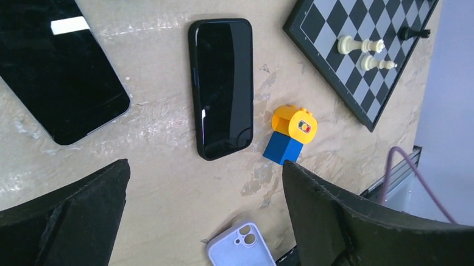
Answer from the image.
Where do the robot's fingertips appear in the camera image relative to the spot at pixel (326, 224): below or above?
Above
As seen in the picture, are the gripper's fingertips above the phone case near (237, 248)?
Yes
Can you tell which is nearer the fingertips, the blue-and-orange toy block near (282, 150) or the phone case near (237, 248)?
The blue-and-orange toy block
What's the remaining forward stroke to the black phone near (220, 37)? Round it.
0.16 metres
